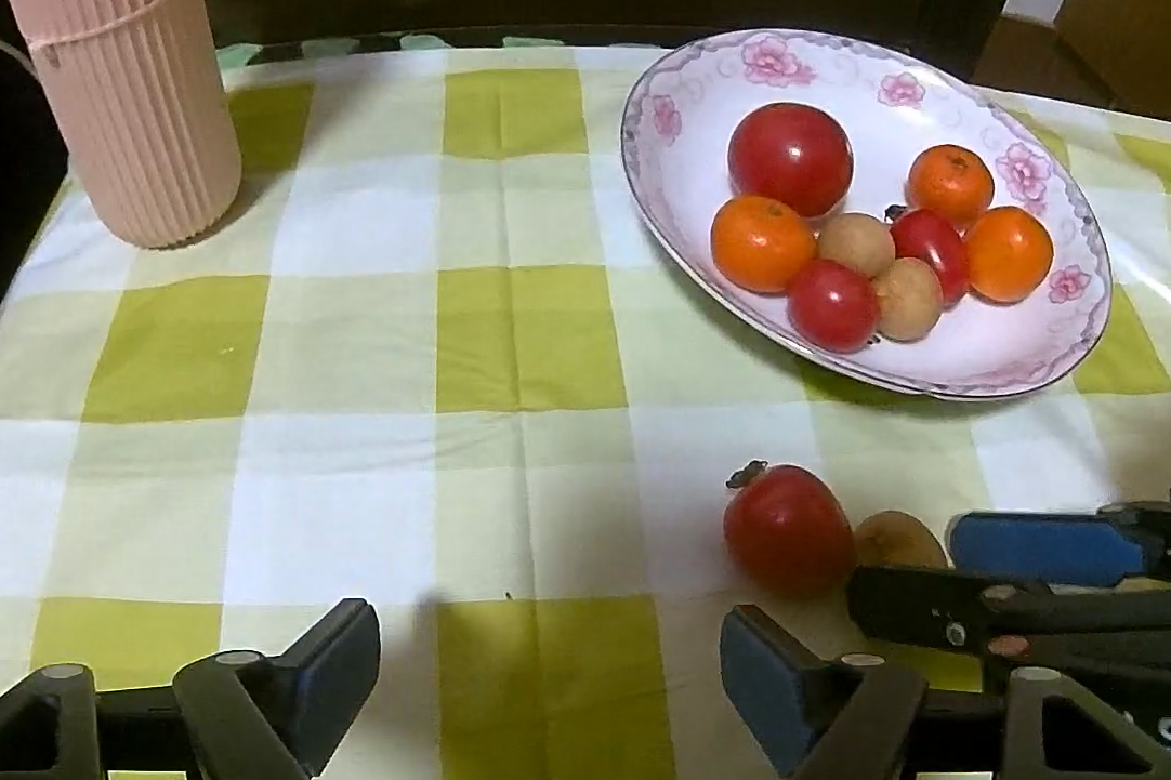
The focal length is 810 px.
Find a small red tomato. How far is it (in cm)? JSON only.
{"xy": [788, 534], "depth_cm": 19.3}
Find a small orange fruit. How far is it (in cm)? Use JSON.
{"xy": [759, 241], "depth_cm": 23.4}
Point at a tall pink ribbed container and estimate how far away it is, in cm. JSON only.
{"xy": [73, 2], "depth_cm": 17.1}
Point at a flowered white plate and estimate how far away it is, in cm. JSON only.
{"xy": [896, 105], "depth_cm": 30.1}
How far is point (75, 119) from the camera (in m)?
0.205
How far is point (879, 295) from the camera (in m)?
0.231
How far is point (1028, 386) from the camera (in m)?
0.208
